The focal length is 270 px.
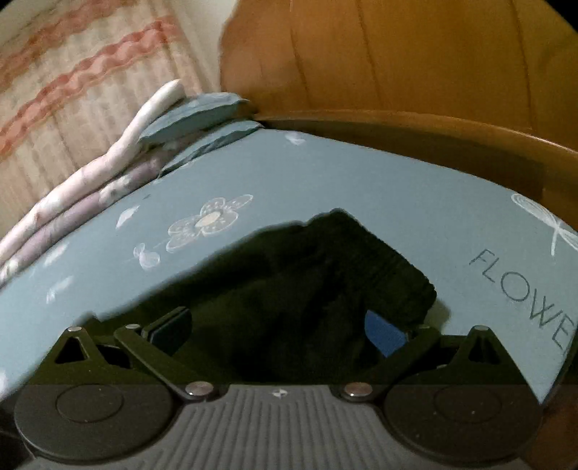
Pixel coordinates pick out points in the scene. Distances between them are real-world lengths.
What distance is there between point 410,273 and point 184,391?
0.392 feet

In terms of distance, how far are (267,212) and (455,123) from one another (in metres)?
0.27

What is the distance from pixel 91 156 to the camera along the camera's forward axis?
6.362ft

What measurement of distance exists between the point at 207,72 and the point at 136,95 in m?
0.69

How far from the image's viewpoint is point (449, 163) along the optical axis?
0.29 metres

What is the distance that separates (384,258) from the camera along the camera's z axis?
140 mm

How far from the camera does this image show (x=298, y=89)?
58.4cm

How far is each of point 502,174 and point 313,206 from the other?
0.772 ft

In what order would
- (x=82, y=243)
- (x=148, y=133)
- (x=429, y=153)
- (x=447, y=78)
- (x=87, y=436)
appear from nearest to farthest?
(x=87, y=436) → (x=447, y=78) → (x=429, y=153) → (x=82, y=243) → (x=148, y=133)

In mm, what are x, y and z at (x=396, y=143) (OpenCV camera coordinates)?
(177, -161, 362)

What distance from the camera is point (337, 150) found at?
452 millimetres

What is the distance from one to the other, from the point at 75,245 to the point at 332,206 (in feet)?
2.56

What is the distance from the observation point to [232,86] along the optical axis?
1170 mm

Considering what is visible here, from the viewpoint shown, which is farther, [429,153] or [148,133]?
[148,133]

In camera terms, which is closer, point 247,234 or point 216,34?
point 247,234

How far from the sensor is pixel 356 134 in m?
0.45

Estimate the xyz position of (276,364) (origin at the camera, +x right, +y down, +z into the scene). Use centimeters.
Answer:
(-0.2, 6.5, 14.1)

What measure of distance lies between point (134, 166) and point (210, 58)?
1789 millimetres

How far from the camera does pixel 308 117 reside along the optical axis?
0.58 m

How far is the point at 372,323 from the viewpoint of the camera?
11.4 centimetres

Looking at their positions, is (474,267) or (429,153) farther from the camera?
(429,153)

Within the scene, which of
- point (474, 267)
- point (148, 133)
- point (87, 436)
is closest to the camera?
point (87, 436)

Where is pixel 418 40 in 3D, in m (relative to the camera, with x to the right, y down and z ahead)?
(0.172, -0.260, 0.227)
